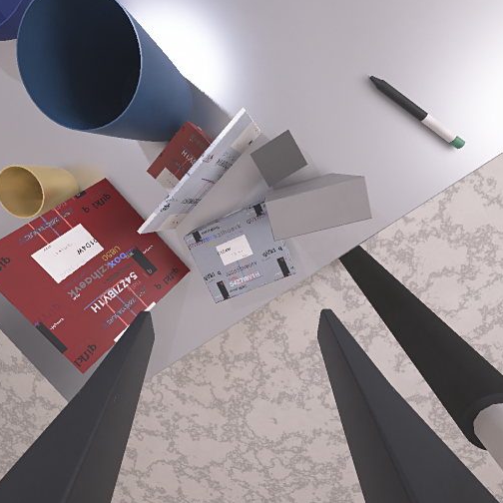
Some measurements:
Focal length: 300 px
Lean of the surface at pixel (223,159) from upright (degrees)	10
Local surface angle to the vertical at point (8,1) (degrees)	90
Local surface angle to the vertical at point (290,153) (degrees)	90
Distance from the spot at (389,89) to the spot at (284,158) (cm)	13.4
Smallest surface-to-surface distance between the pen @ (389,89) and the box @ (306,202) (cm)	9.4
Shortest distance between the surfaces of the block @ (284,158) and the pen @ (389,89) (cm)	10.0
